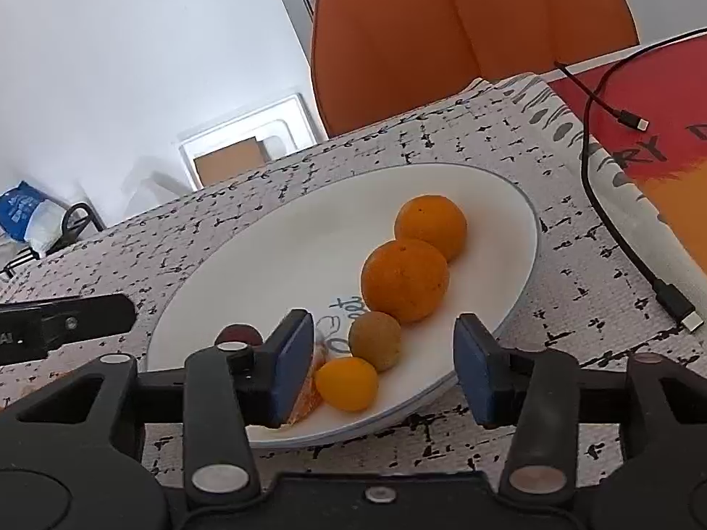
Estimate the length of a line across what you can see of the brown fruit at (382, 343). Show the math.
Actual size ≈ 2.6 cm
Edge pixels: (352, 323), (401, 355)
Size in pixels = √((401 − 352)² + (355 − 323)²) = 59 px
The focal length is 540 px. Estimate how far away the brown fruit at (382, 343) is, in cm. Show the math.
Depth = focal length × actual size / size in pixels = 540 × 2.6 / 59 = 23.8 cm
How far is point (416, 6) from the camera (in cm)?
76.6
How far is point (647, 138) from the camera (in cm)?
34.6
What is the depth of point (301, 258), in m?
0.329
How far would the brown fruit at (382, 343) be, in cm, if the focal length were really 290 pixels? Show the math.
Depth = focal length × actual size / size in pixels = 290 × 2.6 / 59 = 12.8 cm
